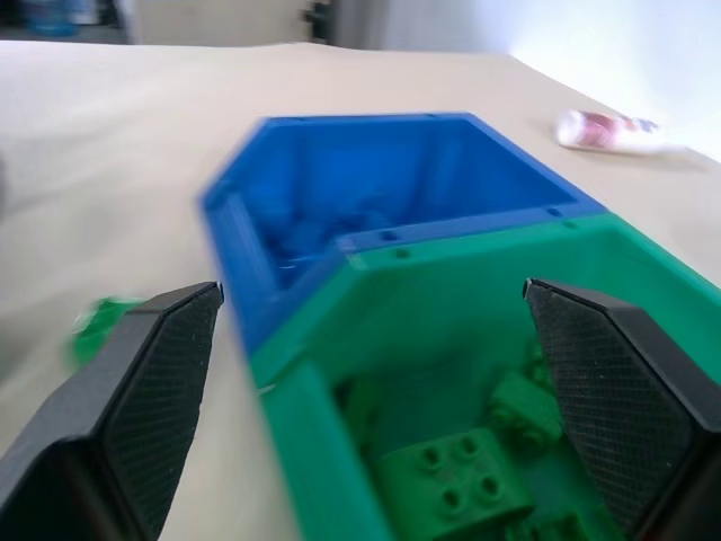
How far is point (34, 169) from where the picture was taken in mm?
338

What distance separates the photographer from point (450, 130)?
29.5 cm

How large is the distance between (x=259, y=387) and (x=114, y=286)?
0.138m

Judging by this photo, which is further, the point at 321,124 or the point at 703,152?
the point at 703,152

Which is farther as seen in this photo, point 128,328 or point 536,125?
point 536,125

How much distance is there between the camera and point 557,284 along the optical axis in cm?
9.2

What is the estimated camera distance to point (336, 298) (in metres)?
0.160

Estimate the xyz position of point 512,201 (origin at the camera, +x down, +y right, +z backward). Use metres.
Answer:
(-0.042, 0.096, -0.270)

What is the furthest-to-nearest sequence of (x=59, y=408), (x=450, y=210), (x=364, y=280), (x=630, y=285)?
(x=450, y=210) > (x=630, y=285) > (x=364, y=280) > (x=59, y=408)

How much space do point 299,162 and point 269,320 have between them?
124mm

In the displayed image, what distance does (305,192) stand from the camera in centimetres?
27.7

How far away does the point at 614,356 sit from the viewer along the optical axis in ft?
0.230

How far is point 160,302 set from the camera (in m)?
0.080

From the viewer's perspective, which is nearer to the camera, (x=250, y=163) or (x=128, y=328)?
(x=128, y=328)

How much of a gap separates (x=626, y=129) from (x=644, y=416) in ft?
1.850

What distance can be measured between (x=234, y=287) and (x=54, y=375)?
0.095 meters

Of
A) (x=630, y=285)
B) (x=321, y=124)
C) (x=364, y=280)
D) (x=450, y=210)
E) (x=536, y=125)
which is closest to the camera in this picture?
(x=364, y=280)

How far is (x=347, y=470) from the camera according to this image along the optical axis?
0.124 m

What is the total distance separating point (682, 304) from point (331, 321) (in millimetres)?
156

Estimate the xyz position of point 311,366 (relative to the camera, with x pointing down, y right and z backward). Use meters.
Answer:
(0.034, -0.015, -0.155)

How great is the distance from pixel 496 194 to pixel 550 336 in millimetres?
205

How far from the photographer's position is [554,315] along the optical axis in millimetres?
90

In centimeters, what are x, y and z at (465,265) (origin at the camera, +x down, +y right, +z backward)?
(-0.2, 4.6, -18.2)
